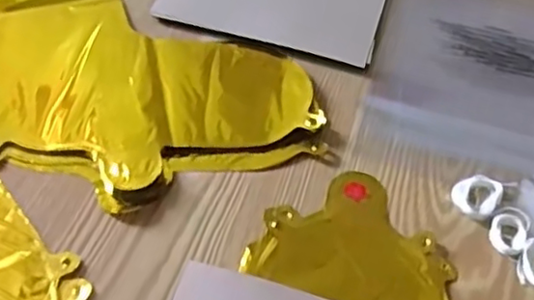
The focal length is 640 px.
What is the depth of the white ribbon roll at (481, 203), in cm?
44.7
